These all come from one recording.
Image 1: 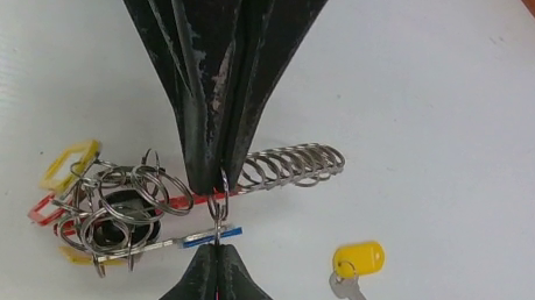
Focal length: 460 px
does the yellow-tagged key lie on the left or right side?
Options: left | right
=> right
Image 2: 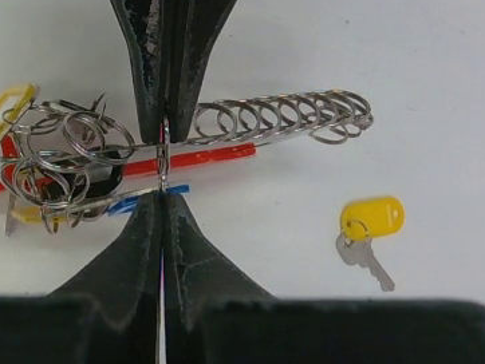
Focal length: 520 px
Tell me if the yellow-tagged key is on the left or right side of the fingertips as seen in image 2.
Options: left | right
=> right
